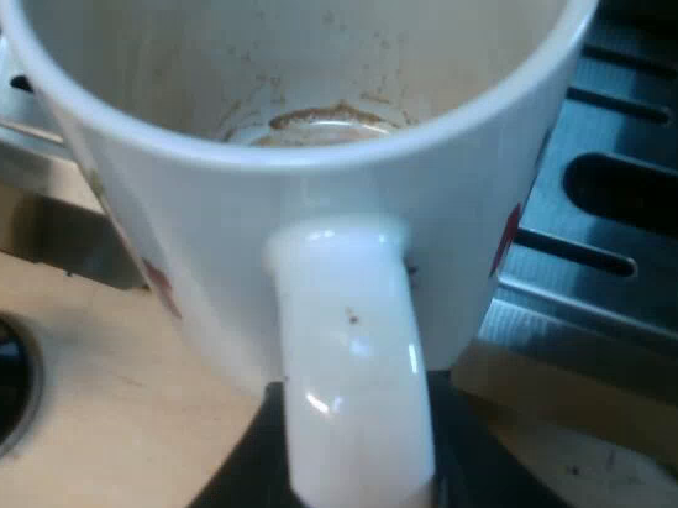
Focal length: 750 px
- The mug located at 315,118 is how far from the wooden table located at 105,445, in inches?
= 4.8
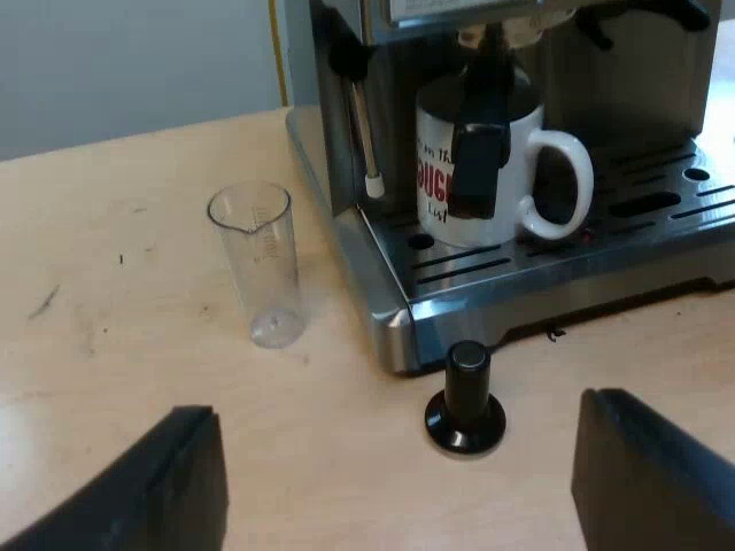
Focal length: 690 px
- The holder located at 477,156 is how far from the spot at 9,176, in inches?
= 21.3
